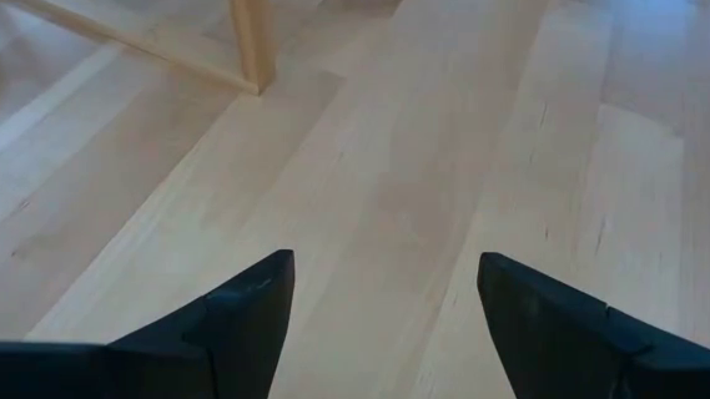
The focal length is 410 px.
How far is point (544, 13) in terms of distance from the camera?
0.935ft

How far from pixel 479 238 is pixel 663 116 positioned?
0.15 m

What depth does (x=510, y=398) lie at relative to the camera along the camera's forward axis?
151mm

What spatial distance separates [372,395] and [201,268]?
0.278ft

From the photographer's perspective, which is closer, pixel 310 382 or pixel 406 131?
pixel 310 382

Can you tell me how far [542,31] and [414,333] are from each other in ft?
0.74

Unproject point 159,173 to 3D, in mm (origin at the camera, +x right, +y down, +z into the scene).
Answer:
(-93, -12, 189)

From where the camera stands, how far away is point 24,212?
0.17 m

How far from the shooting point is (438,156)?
8.24 inches

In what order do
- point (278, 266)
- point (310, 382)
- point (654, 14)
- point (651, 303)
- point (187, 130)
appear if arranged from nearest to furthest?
point (278, 266), point (310, 382), point (651, 303), point (187, 130), point (654, 14)

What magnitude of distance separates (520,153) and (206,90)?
173 millimetres

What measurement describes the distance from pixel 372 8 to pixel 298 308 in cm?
20.8

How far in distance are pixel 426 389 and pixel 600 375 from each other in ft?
0.32

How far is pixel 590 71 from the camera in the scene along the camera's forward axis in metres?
0.26

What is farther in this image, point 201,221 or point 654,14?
point 654,14

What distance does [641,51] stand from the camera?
27.0 cm

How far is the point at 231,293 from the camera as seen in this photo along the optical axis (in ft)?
0.25

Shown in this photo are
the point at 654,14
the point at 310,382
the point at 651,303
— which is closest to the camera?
the point at 310,382

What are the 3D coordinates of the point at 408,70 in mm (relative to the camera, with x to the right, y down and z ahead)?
(32, -77, 242)

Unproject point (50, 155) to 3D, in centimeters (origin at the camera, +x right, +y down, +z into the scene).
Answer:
(-14.7, -2.1, 18.9)

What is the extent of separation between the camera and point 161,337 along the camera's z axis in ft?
0.20

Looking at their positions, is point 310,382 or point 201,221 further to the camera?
point 201,221

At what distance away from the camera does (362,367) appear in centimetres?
15.2
